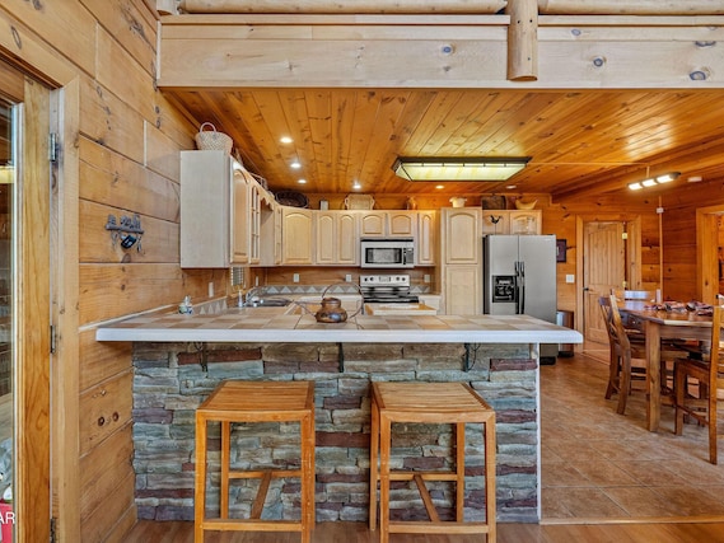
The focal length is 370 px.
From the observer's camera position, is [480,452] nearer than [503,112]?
Yes

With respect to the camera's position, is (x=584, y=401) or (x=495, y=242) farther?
(x=495, y=242)

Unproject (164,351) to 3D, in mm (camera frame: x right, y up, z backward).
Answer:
(-1003, -408, -1913)

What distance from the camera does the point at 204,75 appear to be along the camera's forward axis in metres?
2.12

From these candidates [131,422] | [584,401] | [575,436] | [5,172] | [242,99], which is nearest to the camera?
[5,172]

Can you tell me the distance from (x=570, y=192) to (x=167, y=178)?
5.15 metres

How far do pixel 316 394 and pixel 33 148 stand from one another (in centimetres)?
155

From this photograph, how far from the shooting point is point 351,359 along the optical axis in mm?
1946

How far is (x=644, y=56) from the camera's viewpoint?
211 cm

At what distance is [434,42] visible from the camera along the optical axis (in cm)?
212

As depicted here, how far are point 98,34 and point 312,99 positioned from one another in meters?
1.12

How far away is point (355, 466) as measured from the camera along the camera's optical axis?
76.6 inches

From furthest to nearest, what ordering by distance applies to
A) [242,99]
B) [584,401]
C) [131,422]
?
[584,401] → [242,99] → [131,422]

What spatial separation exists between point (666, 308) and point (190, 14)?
14.2 feet

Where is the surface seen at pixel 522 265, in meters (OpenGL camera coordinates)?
(2.07, 0.08, -4.81)

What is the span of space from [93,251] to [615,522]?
2846 millimetres

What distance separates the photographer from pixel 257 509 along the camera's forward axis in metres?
1.60

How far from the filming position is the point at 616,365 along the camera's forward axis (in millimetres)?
3636

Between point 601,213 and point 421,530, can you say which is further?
point 601,213

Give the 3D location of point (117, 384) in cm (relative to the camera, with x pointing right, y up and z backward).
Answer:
(-115, -53, -178)

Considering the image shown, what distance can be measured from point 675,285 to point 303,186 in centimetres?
567

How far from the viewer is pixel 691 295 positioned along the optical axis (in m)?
5.33

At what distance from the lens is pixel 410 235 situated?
5.09m
